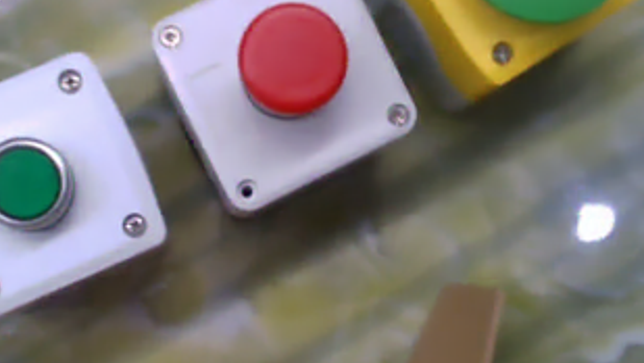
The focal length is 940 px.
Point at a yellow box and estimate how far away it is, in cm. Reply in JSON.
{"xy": [469, 28], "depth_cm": 32.4}
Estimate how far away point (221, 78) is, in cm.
31.6
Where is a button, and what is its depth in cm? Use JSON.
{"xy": [292, 46], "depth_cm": 29.0}
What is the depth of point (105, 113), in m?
0.310
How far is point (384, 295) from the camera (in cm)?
38.9
